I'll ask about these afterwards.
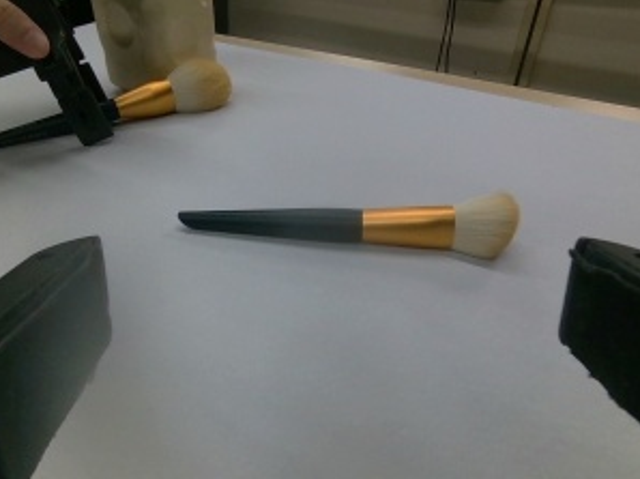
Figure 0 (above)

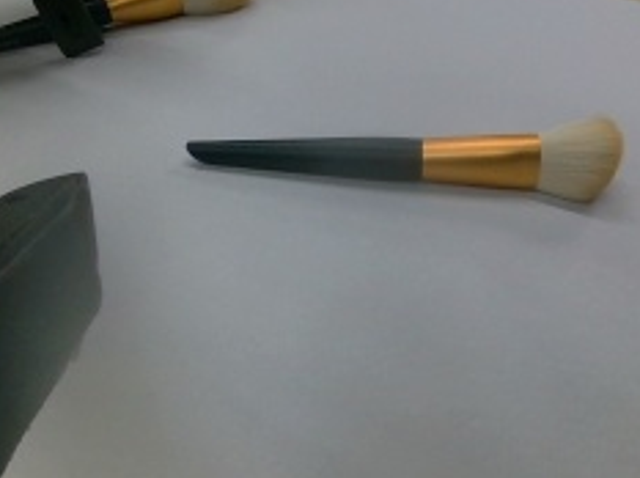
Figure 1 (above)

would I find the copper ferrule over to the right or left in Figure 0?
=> right
